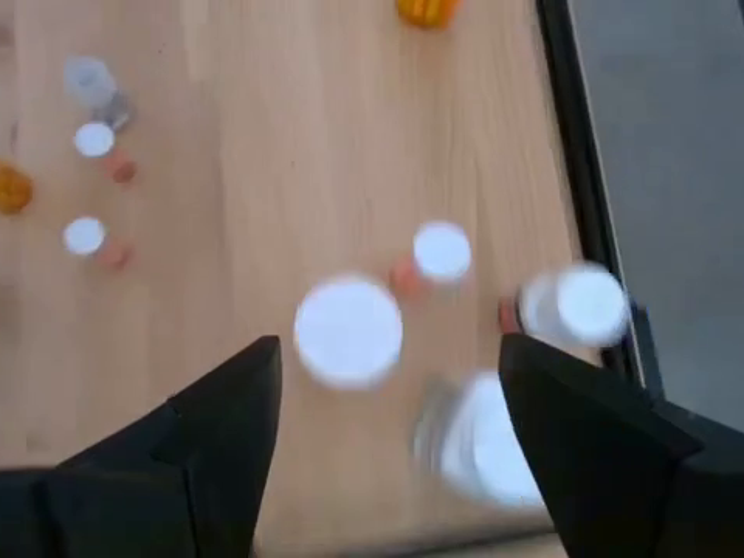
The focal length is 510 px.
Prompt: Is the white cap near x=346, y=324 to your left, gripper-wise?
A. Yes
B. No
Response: A

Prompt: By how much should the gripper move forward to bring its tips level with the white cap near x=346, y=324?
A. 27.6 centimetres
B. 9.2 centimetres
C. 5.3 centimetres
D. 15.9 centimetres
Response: B

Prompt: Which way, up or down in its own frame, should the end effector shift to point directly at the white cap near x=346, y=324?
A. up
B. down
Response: B

